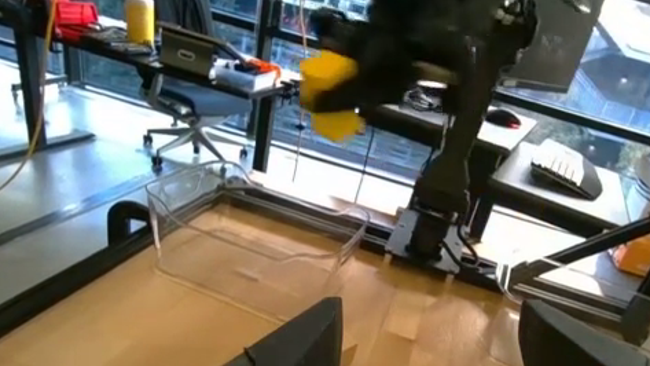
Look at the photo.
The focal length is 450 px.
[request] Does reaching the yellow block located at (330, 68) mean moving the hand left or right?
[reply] left
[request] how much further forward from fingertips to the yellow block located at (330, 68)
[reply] approx. 0.286 m
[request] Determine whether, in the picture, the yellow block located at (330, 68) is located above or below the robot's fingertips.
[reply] above
